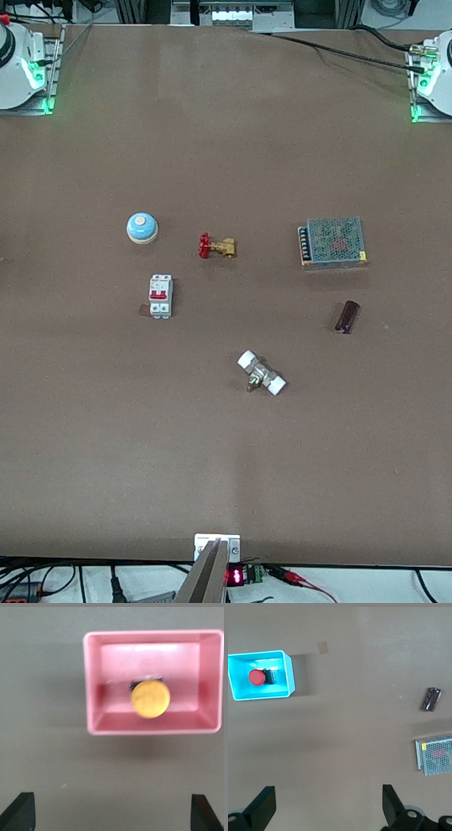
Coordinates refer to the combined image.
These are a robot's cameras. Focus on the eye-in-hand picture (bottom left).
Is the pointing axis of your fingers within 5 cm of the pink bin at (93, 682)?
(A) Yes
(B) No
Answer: (B) No
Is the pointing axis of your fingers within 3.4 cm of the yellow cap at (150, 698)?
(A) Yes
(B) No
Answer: (B) No
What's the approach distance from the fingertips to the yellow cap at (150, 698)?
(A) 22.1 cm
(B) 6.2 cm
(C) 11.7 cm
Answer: (C) 11.7 cm
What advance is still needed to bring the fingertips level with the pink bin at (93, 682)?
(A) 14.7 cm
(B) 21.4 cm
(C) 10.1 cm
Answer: (A) 14.7 cm
